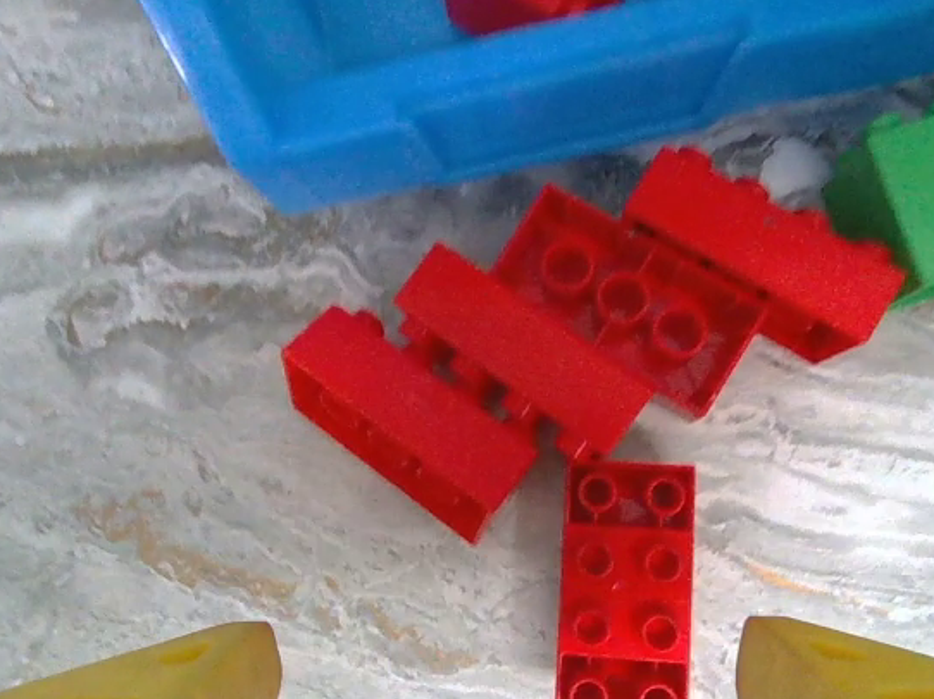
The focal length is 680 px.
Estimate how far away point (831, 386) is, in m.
0.181
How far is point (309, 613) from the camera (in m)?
0.189
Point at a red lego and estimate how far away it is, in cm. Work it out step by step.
Pixel: (628, 570)
Opposite edges: (560, 592), (689, 598)
Size in pixels = sqrt((689 - 560)^2 + (598 - 592)^2) = 129 px
True size: about 3.1 cm
Distance = focal length * true size / size in pixels = 680 * 3.1 / 129 = 16.3 cm
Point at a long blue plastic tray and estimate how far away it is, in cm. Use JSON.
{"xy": [336, 93], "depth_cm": 14.4}
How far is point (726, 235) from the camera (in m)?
0.157
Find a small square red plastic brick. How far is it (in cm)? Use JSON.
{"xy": [474, 14], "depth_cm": 18.7}
